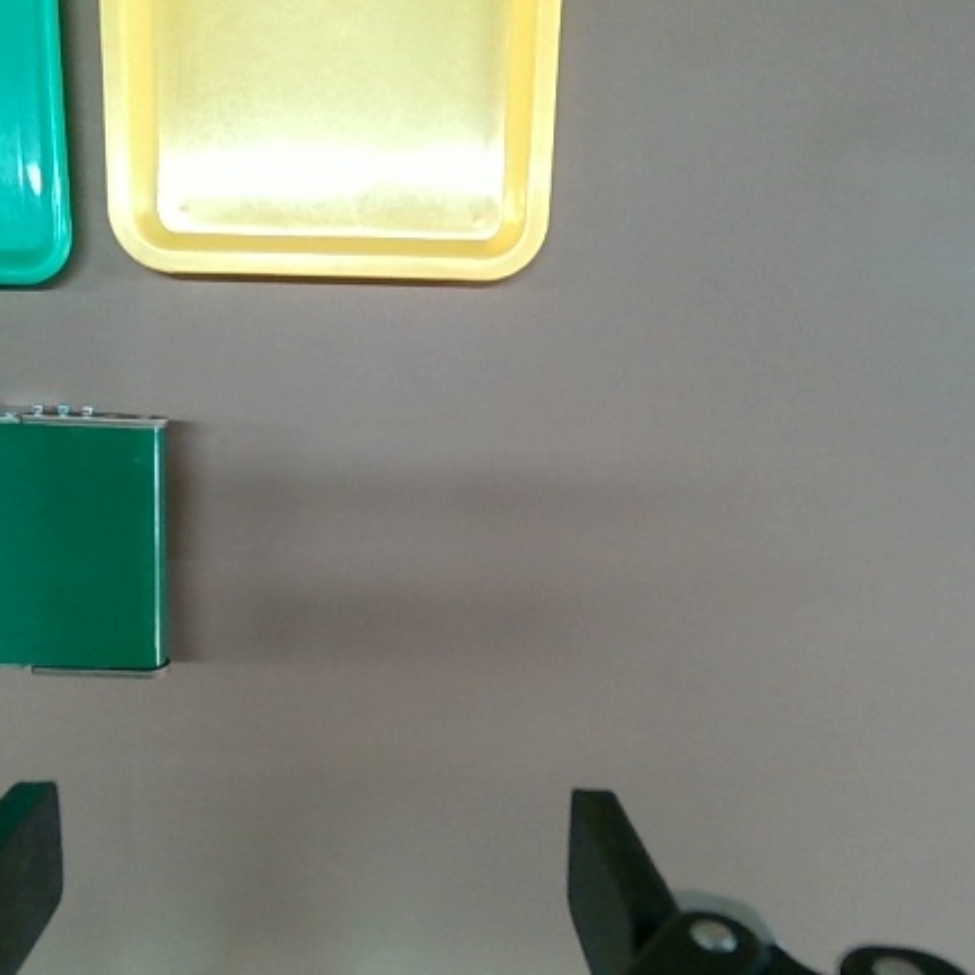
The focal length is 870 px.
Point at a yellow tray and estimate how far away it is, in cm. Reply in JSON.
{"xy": [326, 115], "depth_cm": 53.2}
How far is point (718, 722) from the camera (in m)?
0.617
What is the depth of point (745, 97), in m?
0.534
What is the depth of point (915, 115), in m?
0.538
